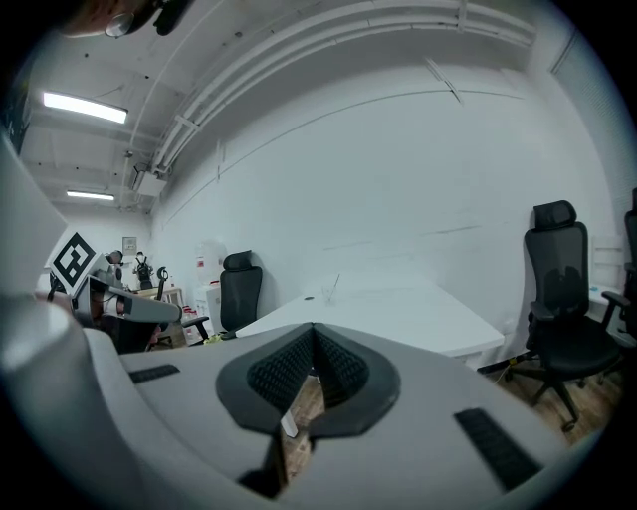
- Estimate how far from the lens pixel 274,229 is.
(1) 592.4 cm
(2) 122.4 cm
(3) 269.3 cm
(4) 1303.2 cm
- (2) 122.4 cm
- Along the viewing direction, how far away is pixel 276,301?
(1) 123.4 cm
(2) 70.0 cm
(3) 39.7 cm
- (1) 123.4 cm
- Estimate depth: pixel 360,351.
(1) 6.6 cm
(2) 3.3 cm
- (1) 6.6 cm
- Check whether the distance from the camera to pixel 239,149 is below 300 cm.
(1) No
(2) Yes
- (2) Yes
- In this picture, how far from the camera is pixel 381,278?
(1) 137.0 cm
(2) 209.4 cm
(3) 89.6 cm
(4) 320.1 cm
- (3) 89.6 cm
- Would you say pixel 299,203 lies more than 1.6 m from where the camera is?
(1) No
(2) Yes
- (1) No
